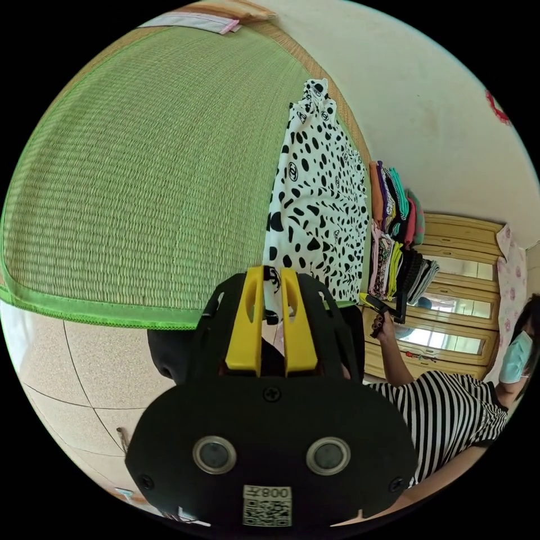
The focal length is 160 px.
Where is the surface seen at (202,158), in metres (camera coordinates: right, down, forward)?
(-0.123, -0.208, 0.223)

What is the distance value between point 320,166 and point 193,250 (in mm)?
568

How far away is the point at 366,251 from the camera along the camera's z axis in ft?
3.913

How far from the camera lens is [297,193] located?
413mm

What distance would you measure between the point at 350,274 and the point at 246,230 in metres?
0.709

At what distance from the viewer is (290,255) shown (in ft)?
1.319

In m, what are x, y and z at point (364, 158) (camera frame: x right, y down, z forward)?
(0.861, -1.065, 1.079)

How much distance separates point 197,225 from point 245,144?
0.223 m

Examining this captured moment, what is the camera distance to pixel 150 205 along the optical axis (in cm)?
17.8

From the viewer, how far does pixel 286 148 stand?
1.148ft

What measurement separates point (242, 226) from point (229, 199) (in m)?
0.060

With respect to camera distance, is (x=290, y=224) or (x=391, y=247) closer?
(x=290, y=224)

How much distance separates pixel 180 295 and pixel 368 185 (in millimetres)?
1600

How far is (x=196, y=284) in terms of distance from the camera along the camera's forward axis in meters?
0.241

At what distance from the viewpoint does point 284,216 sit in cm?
37.5

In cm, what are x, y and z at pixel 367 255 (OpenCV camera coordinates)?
(83.9, -16.4, 123.4)

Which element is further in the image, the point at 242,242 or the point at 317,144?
the point at 317,144

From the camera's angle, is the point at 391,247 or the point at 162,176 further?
the point at 391,247

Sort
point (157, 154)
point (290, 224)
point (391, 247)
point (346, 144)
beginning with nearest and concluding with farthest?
point (157, 154) → point (290, 224) → point (346, 144) → point (391, 247)

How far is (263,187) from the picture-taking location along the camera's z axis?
1.104ft

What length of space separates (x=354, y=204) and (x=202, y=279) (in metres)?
0.934

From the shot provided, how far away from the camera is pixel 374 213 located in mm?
1265

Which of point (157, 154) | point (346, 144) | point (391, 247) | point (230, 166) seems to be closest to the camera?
point (157, 154)
